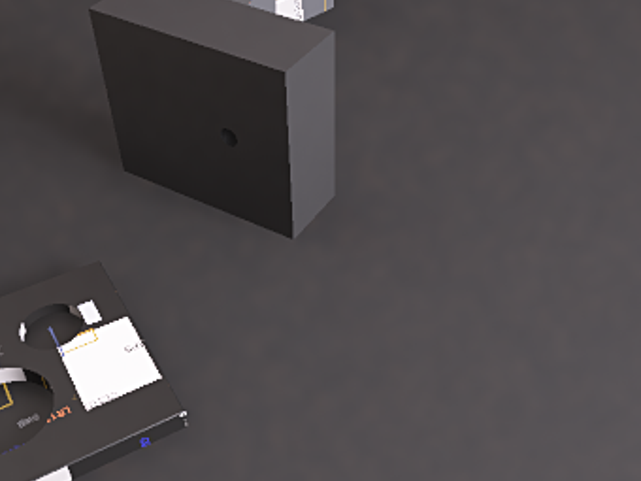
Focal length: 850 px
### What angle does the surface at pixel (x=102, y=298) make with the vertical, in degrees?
about 90 deg

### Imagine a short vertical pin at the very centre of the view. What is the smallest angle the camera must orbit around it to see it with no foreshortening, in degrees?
about 43 deg

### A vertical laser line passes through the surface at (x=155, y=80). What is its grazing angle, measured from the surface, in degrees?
about 0 deg

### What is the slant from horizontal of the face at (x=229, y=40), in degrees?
about 0 deg

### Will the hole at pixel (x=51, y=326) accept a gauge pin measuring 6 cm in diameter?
no

